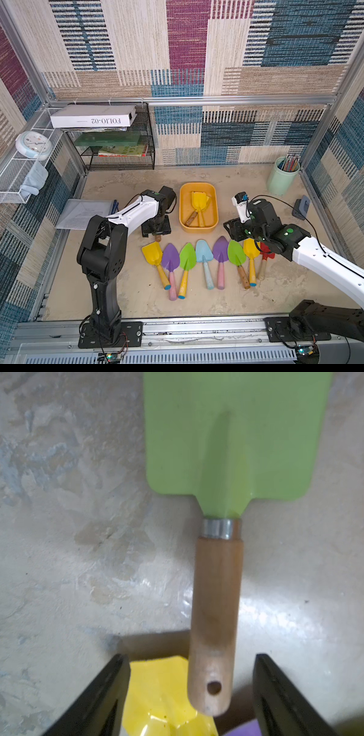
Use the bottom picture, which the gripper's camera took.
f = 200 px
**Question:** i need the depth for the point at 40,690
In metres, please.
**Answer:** Close to 0.172 metres.

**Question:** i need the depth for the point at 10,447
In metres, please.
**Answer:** Close to 0.108 metres.

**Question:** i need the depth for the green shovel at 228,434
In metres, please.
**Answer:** Close to 0.088 metres.

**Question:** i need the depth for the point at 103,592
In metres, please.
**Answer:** Close to 0.130 metres.

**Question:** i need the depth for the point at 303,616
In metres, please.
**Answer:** Close to 0.114 metres.

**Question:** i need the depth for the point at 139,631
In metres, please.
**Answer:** Close to 0.135 metres.

